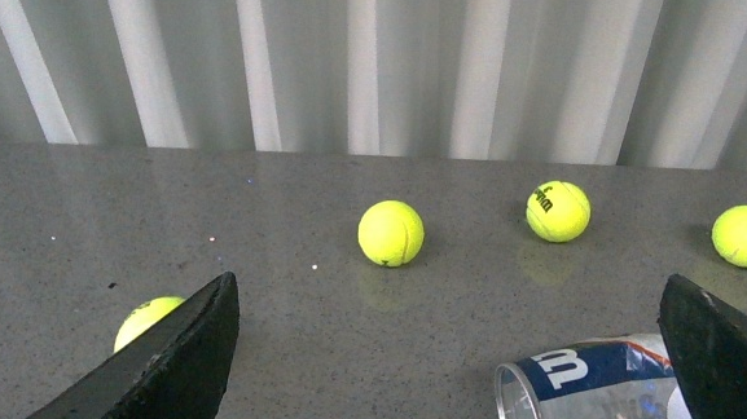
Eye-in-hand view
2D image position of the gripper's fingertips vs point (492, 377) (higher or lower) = higher
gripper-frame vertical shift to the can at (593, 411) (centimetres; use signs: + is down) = 19.7
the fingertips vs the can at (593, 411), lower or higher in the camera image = higher
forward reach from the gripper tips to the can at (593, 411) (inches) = 4.7
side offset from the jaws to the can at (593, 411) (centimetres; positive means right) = 10.7
